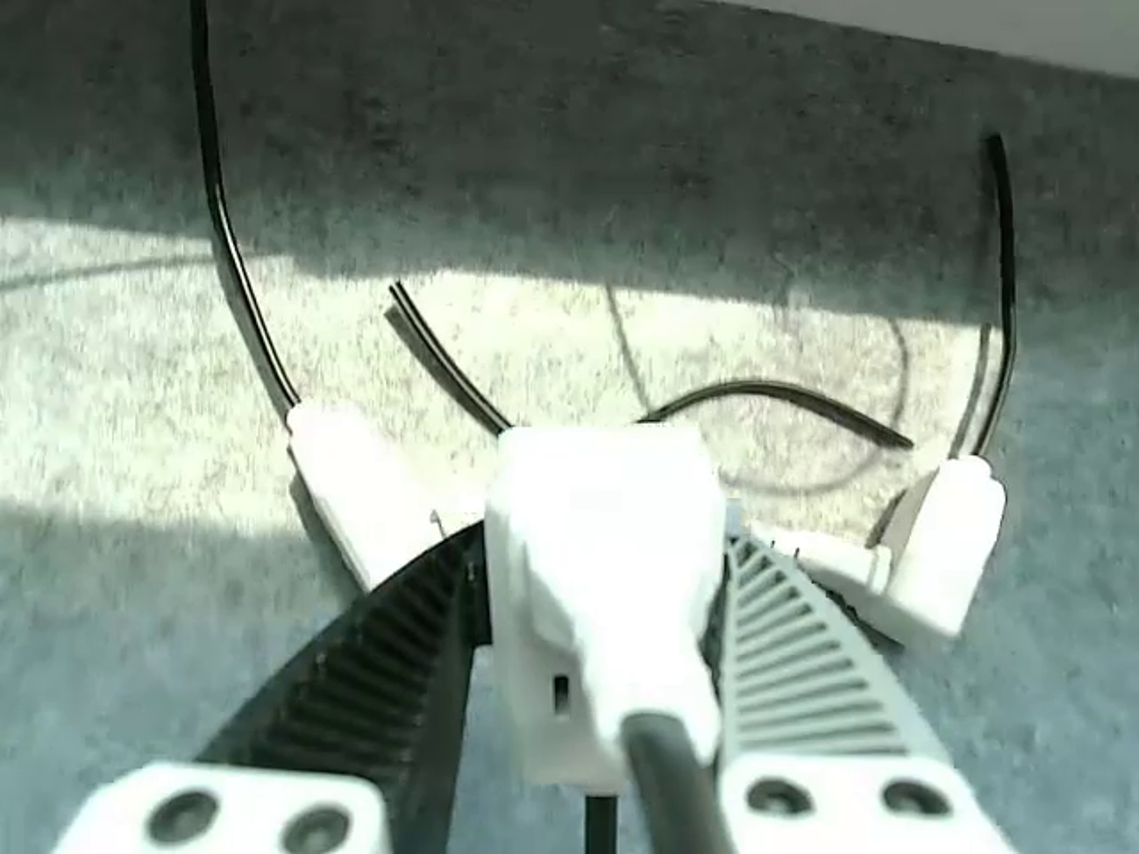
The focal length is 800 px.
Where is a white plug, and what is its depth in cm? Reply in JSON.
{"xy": [369, 499], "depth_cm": 19.5}
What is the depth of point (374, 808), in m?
0.072
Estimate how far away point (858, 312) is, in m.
0.268
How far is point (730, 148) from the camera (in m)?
0.274
